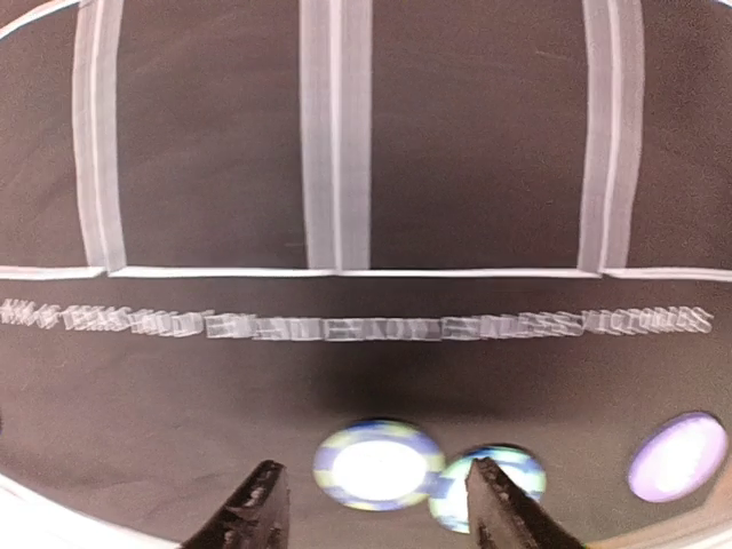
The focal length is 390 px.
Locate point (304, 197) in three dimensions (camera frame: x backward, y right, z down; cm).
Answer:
(-10.0, -1.8, -2.0)

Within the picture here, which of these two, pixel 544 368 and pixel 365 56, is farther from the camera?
pixel 544 368

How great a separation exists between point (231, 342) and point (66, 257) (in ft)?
0.223

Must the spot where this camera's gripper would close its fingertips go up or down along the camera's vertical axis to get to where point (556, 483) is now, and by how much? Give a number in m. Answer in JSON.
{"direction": "down", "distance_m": 0.028}

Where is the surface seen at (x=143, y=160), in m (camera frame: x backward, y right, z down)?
(-0.098, -0.067, -0.032)

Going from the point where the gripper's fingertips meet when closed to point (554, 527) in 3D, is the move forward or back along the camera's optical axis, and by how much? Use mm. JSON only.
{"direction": "back", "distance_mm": 35}

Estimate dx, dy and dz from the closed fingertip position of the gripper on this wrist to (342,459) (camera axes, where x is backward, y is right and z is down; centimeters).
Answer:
(-2.9, -1.1, 0.9)

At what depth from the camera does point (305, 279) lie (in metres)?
0.106

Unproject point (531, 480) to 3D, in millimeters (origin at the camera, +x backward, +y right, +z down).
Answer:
(-122, 59, 78)

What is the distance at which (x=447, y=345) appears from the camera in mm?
110

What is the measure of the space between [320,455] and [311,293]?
0.058m

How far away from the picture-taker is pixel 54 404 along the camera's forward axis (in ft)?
0.400

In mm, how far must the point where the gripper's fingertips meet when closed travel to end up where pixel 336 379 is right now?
34

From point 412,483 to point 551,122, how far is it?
123 mm

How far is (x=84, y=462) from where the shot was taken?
129mm

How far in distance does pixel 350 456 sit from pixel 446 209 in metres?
0.085

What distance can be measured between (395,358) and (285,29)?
98 mm

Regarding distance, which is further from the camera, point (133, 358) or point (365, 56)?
point (133, 358)

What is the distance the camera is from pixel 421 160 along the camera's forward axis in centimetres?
9.7

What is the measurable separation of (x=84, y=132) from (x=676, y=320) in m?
0.206

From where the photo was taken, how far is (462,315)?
10.8 cm

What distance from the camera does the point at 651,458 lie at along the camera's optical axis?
0.384 ft

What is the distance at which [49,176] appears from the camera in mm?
98

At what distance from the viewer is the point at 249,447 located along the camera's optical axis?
0.122m
